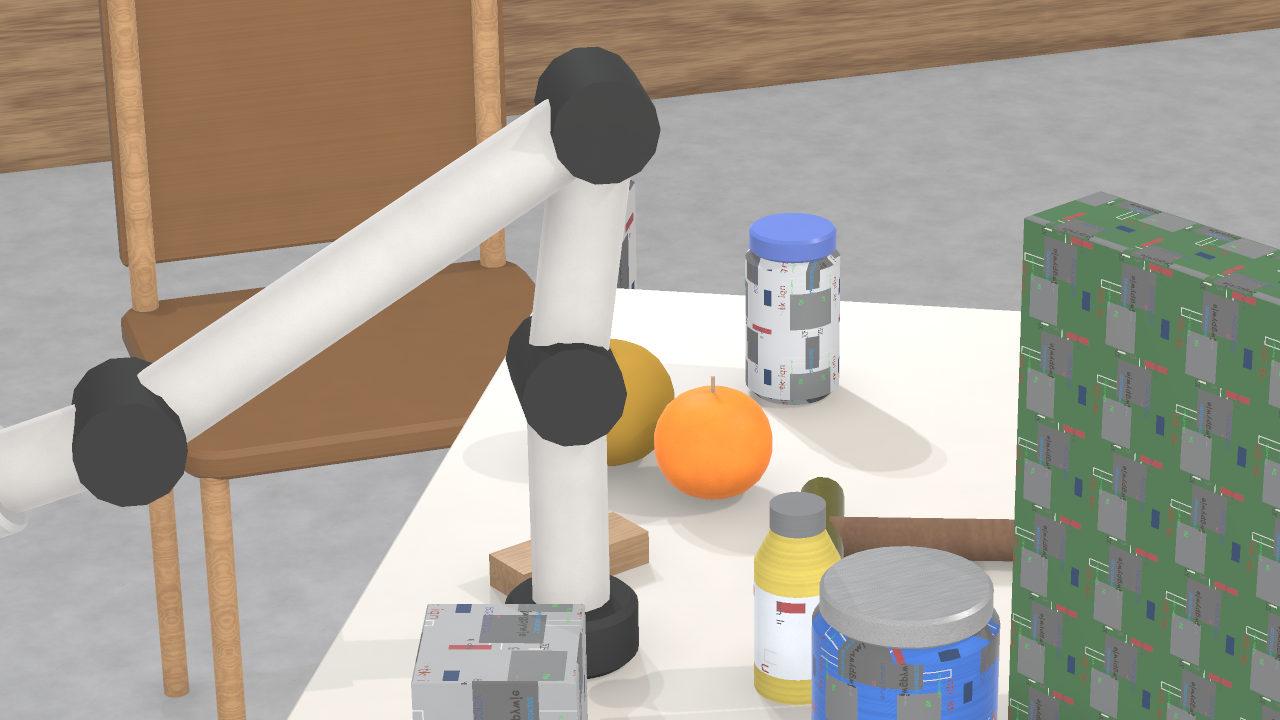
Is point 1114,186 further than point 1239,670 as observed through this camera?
Yes

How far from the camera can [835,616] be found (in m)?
1.498

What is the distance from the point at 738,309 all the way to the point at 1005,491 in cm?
34.1

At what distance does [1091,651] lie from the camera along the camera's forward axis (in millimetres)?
1626

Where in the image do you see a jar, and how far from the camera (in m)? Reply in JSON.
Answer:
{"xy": [792, 308], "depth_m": 2.049}

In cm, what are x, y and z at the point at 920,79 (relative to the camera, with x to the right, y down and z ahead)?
(48.7, -48.7, 556.2)

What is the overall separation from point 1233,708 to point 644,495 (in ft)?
1.632

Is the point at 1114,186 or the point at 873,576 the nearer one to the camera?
the point at 873,576

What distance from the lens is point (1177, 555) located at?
156.1cm

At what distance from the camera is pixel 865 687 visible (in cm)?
149.3

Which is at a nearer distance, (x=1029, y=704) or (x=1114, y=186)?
(x=1029, y=704)

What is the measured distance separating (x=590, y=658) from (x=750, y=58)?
384.4 centimetres

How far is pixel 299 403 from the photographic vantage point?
123.70 inches

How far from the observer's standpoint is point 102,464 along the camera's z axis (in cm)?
157.0

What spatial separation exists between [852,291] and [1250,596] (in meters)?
3.121

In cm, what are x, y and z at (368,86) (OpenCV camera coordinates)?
(-28.5, -28.7, 336.9)

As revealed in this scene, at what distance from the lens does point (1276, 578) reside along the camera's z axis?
1515 millimetres

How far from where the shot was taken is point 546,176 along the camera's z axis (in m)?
1.629
